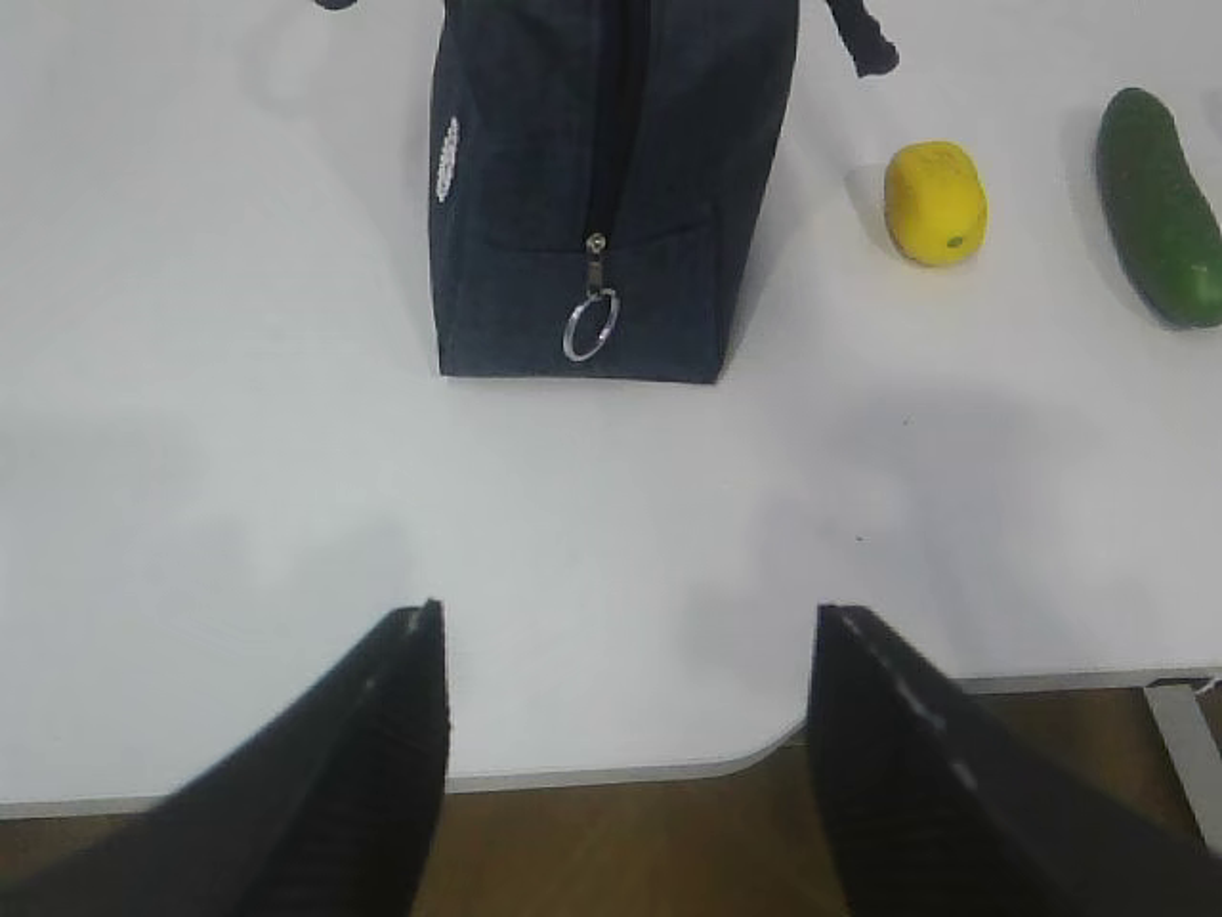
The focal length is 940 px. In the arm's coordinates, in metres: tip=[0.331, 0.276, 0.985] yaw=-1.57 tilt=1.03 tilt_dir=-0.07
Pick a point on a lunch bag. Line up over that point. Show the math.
Lunch bag: at (602, 174)
Going straight down, the gripper lands: below the picture
Gap right in the picture ~ 0.003 m
Gap up in the picture ~ 0.217 m
Picture right, in the arm's axes = (cos(yaw), sin(yaw)) = (cos(-1.57), sin(-1.57)) = (0.001, -1.000)
Picture up, in the arm's axes = (-sin(yaw), cos(yaw)) = (1.000, 0.001)
Move = gap right * picture right + gap up * picture up = 0.003 * (0.001, -1.000) + 0.217 * (1.000, 0.001) = (0.217, -0.003) m
New position = tip + move = (0.331, 0.276) + (0.217, -0.003) = (0.548, 0.273) m
Distance to move = sqrt(0.217**2 + (-0.003)**2) = 0.217 m
Lined up to begin with (within 0.02 m)? 0.217 >= 0.02, so no
